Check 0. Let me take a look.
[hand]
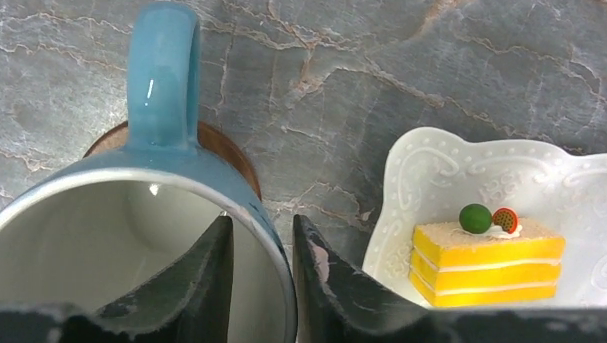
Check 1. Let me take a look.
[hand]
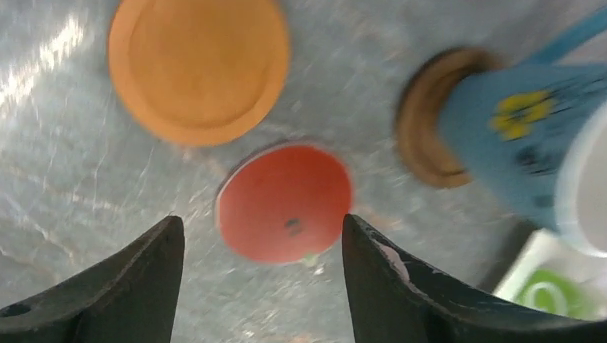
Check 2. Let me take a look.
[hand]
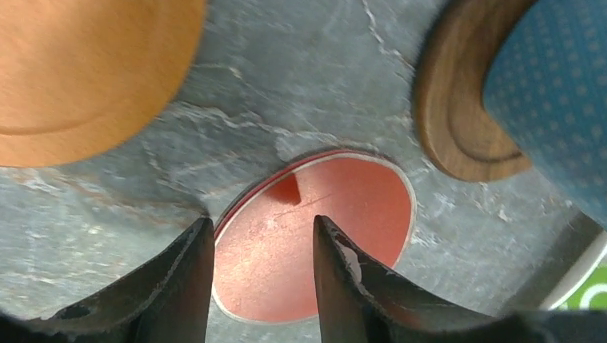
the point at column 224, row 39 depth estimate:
12.0 cm
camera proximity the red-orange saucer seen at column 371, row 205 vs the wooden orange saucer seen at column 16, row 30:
The wooden orange saucer
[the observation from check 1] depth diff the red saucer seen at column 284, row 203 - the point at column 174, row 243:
12.6 cm
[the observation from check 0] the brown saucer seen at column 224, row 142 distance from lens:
20.3 cm
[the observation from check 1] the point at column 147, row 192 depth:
22.8 cm
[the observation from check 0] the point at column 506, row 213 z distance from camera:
21.2 cm
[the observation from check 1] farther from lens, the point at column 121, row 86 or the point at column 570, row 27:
The point at column 570, row 27
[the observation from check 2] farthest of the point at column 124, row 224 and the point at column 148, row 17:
The point at column 124, row 224
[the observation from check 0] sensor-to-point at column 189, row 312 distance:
7.2 cm
